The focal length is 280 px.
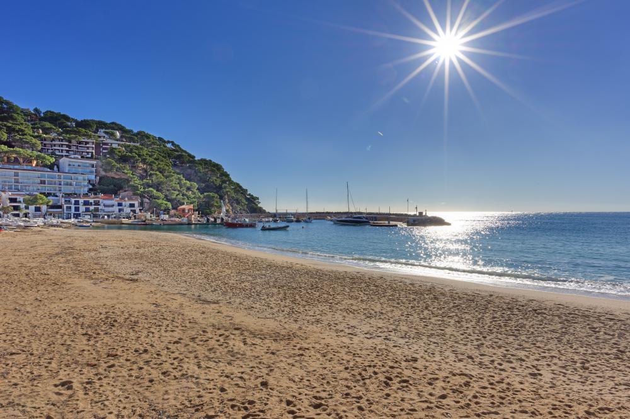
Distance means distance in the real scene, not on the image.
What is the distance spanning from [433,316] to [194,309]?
323 inches

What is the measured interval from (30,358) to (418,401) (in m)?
7.70

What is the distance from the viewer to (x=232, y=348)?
6.63 metres

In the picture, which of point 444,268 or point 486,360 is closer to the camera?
point 486,360

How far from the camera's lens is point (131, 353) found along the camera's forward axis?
617cm

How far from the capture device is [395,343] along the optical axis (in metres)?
7.32

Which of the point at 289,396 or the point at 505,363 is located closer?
the point at 289,396

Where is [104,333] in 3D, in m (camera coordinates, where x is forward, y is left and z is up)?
(7.15, 5.39, -3.17)

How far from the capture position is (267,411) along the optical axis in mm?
4449

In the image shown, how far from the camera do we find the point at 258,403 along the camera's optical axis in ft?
15.2

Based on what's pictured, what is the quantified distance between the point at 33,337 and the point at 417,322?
1041 cm

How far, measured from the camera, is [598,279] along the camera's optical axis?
18.1m

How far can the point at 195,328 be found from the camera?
7742 millimetres

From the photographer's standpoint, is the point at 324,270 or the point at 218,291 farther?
the point at 324,270

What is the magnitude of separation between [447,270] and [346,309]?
1404cm

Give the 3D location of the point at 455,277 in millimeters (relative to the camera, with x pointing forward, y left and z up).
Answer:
(18281, -9193, -4442)

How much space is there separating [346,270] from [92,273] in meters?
14.1

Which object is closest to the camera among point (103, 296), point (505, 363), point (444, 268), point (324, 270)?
point (505, 363)

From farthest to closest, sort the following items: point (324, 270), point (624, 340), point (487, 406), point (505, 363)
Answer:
point (324, 270) > point (624, 340) > point (505, 363) > point (487, 406)

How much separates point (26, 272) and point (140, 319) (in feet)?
33.9

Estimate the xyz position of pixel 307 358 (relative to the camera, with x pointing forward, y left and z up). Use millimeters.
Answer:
(6297, 178, -3366)

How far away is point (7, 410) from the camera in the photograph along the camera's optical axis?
4191 mm

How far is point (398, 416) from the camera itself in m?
4.45
